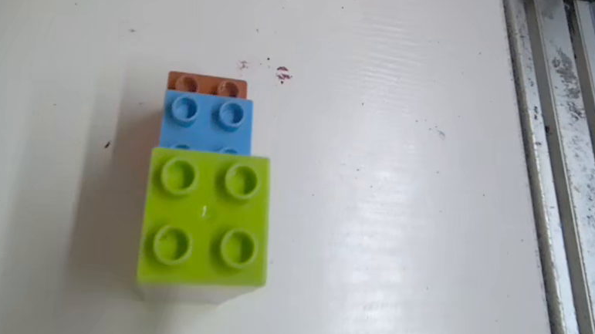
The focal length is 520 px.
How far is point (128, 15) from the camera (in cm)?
24.8
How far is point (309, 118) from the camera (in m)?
0.255
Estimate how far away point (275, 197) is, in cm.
23.7
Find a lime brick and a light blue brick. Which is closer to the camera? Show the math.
Lime brick: pixel (203, 255), depth ~ 13.6 cm
Light blue brick: pixel (207, 123), depth ~ 18.9 cm
Comparison: 13.6 < 18.9
Answer: lime brick
